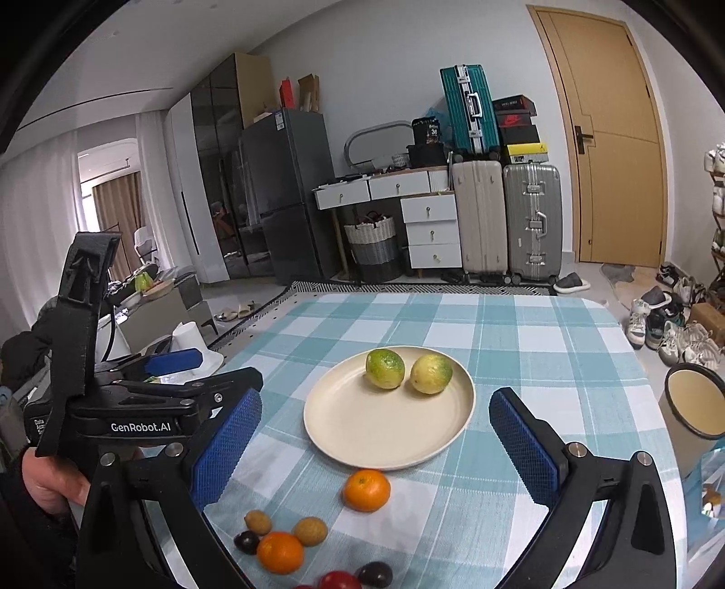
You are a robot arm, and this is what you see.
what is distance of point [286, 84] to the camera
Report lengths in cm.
169.1 cm

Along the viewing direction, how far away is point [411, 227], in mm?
1721 mm

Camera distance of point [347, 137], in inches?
77.8 in

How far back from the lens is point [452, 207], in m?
1.547 m

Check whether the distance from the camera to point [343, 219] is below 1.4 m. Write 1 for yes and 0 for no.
0

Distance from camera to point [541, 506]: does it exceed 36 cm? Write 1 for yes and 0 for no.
0

